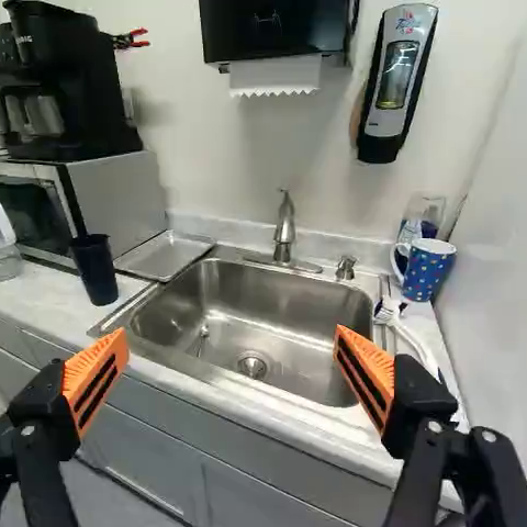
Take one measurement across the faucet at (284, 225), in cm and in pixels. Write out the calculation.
Actual span ≈ 21.4 cm
Endpoints: (282, 264), (287, 190)
Span in pixels = sqrt((287 - 282)^2 + (264 - 190)^2) = 74 px
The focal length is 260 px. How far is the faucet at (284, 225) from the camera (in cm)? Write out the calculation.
Depth = focal length * actual span / span in pixels = 260 * 21.4 / 74 = 75.2 cm
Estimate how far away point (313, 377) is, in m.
0.702
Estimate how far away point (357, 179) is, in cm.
73.2
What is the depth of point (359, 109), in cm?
65.4
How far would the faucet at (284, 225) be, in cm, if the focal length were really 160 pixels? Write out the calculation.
Depth = focal length * actual span / span in pixels = 160 * 21.4 / 74 = 46.3 cm
